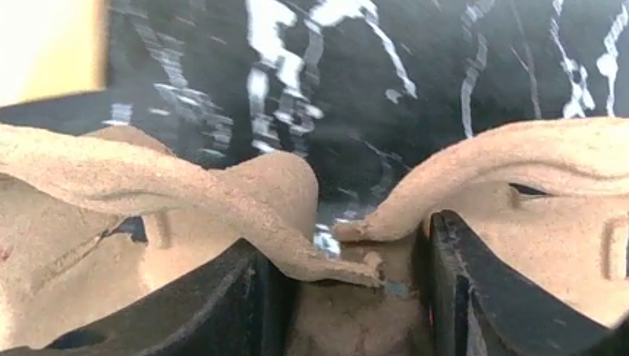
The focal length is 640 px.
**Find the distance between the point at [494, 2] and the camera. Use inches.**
approximately 9.6 inches

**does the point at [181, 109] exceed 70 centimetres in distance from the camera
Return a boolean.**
false

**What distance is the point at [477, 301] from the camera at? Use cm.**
approximately 8.8 centimetres

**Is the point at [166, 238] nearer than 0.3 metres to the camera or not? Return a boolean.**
true

